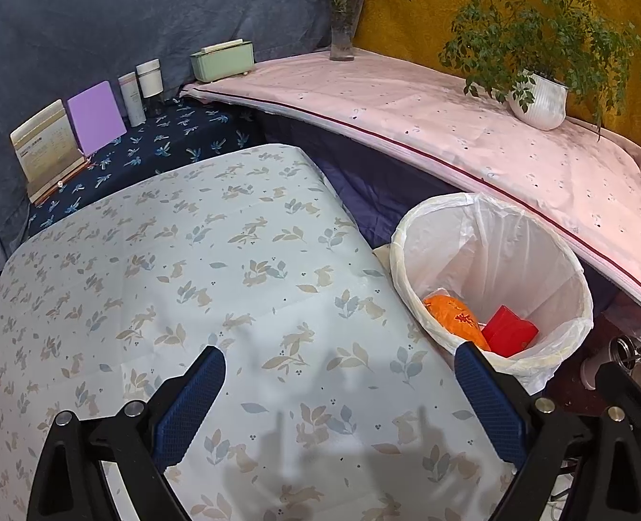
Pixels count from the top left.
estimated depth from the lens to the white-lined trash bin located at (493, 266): 39.3 centimeters
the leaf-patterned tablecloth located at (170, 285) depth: 28.2 centimeters
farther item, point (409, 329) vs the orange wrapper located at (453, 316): the orange wrapper located at (453, 316)
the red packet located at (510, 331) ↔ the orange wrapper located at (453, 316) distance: 8.5 centimeters
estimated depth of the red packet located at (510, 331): 32.1 centimeters
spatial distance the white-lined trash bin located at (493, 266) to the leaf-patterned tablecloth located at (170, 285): 43.9 centimeters
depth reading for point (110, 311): 26.0 centimeters
